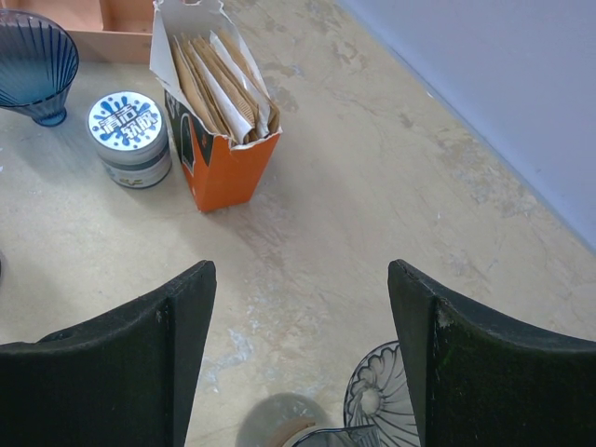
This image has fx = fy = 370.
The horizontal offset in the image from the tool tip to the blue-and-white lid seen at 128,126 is 5.9in to the left.
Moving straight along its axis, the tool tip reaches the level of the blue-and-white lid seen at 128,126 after 7.2in.
